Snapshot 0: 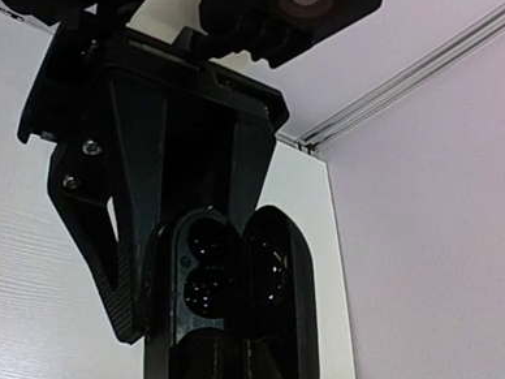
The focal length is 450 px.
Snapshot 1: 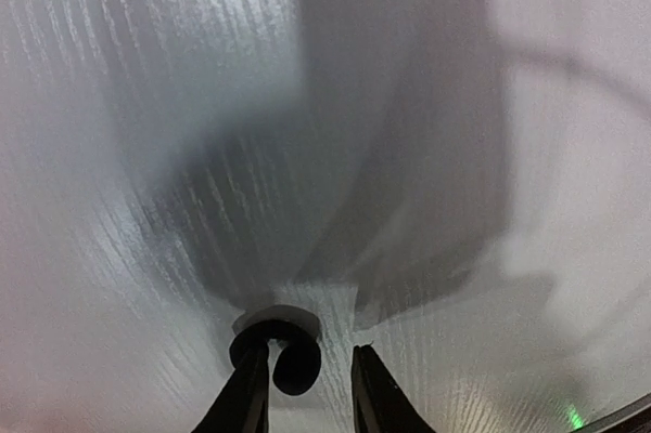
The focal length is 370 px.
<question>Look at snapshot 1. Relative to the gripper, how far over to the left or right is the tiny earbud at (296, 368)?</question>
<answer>4 millimeters left, more or less.</answer>
